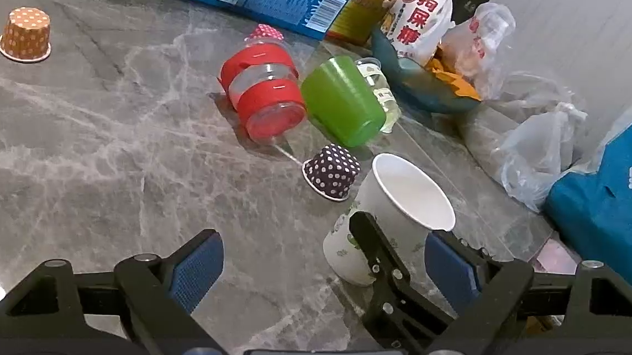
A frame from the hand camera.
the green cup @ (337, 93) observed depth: 17in
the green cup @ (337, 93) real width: 3in
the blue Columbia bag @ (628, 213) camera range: 22in
